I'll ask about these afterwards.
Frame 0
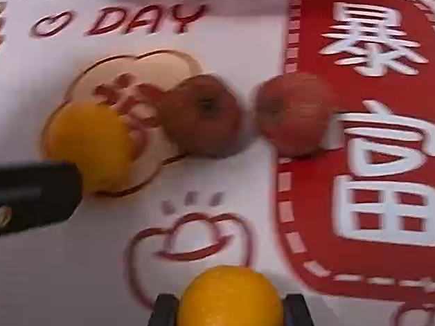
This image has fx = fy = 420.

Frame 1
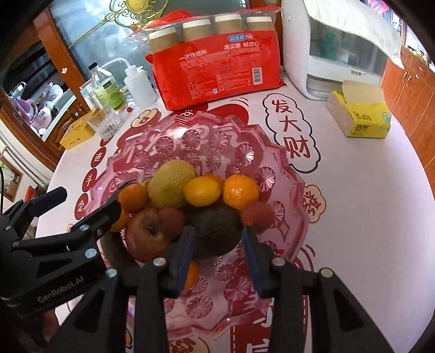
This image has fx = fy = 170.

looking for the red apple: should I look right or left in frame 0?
Right
